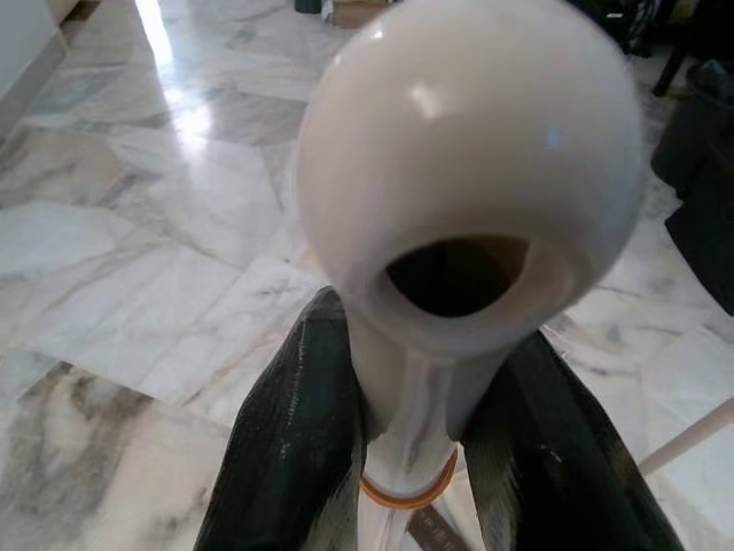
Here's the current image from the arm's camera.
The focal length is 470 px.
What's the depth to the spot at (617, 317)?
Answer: 103.5 centimeters.
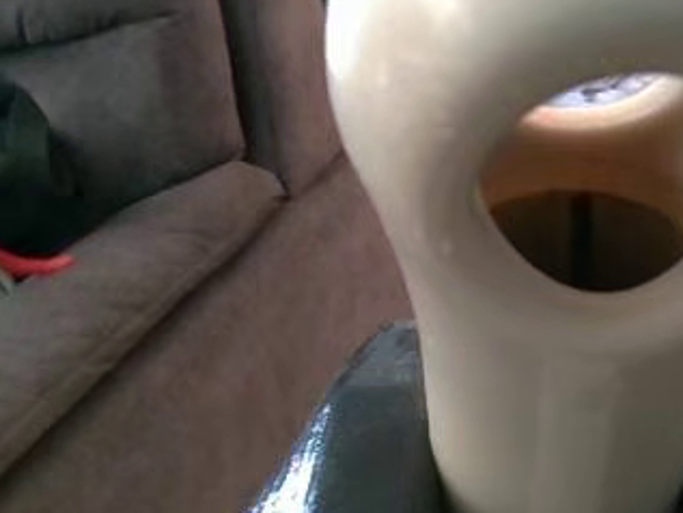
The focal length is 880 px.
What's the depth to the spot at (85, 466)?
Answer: 86.5 centimeters.
